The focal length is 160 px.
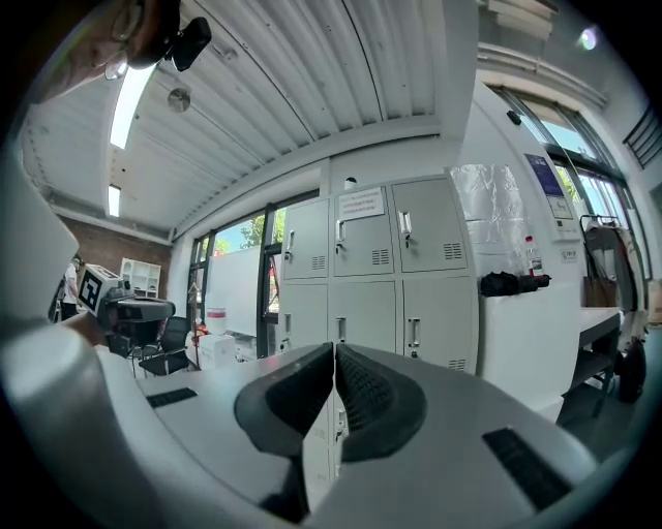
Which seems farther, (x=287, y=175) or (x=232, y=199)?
(x=232, y=199)

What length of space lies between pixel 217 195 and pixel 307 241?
100.16 inches

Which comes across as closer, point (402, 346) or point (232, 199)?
point (402, 346)

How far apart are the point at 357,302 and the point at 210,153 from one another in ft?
7.951

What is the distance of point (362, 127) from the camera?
4.404 ft

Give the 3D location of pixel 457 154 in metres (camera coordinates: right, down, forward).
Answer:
(1.174, -1.038, 1.043)

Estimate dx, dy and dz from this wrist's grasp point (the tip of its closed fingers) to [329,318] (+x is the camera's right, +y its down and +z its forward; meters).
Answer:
(-0.007, 0.194, 0.583)

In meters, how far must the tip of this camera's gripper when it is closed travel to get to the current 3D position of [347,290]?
0.588

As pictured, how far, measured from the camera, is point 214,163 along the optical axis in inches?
63.11

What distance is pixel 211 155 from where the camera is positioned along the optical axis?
57.49 inches

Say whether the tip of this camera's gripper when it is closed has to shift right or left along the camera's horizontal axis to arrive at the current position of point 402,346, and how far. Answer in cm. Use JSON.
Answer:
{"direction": "right", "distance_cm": 28.9}

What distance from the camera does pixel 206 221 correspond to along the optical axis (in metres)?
2.414

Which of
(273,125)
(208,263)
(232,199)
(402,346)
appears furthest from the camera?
(208,263)

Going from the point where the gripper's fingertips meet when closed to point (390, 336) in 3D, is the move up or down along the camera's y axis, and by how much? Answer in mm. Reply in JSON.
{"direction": "down", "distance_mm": 237}

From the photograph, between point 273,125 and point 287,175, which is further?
point 287,175

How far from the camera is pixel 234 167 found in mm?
1763

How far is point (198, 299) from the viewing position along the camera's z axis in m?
2.378

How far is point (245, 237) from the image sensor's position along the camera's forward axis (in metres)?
2.263

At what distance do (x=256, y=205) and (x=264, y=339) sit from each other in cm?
188.9

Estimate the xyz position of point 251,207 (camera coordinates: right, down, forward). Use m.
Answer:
(-1.246, -0.892, 2.174)

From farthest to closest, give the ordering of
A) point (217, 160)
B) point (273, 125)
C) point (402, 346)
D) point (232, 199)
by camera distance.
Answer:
point (232, 199)
point (217, 160)
point (273, 125)
point (402, 346)

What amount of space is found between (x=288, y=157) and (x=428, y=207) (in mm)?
1781

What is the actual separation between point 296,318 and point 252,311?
1.425m

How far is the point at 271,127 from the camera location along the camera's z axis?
130.0 centimetres

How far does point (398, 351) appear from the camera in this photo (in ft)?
1.816

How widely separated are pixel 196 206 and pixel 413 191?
364.1 cm

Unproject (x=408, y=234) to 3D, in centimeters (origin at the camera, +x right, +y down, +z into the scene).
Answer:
(32.8, -13.4, 63.4)
